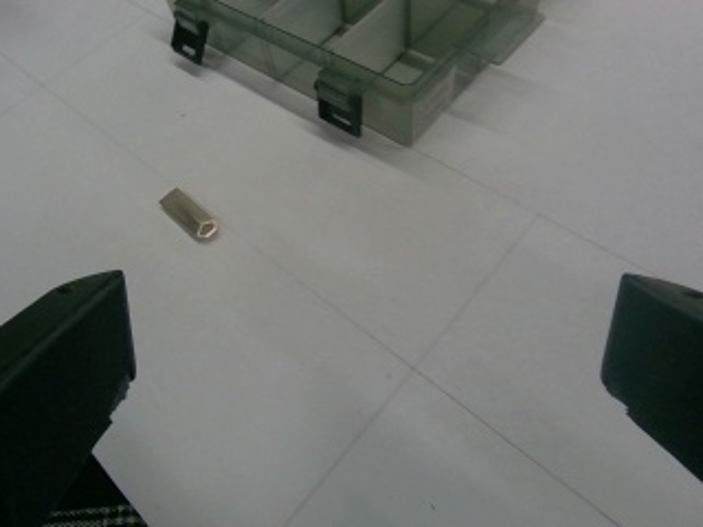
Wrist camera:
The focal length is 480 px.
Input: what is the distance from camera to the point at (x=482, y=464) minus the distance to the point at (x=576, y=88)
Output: About -0.084 meters.
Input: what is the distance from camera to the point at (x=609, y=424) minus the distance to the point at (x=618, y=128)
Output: About -0.066 meters.
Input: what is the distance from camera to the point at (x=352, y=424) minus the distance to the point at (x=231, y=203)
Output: About -0.058 meters.
